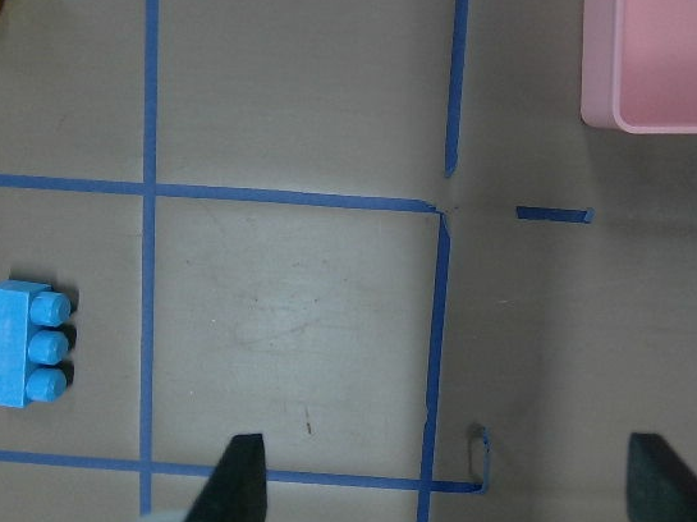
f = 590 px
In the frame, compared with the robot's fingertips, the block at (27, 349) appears higher.
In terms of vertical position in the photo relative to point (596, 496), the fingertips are further up.
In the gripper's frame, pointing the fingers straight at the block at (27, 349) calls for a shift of 31 centimetres to the left and 7 centimetres down.
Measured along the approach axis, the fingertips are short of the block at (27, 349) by 30 centimetres.
